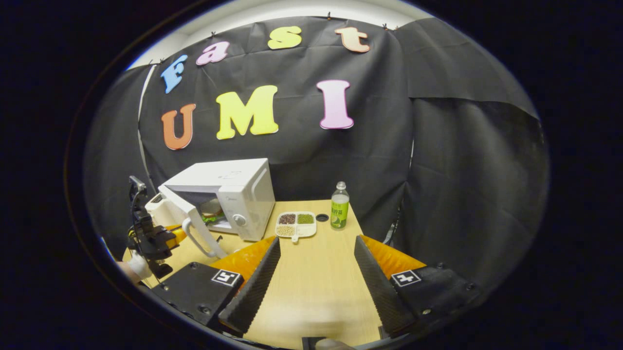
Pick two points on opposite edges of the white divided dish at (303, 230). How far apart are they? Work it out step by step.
Actual size ≈ 15.9 cm
Edges: (275, 227), (316, 227)
Size in the image = 316 - 275 = 41 px
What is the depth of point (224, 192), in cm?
39.1
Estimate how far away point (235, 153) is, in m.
0.82
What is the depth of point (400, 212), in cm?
90.7
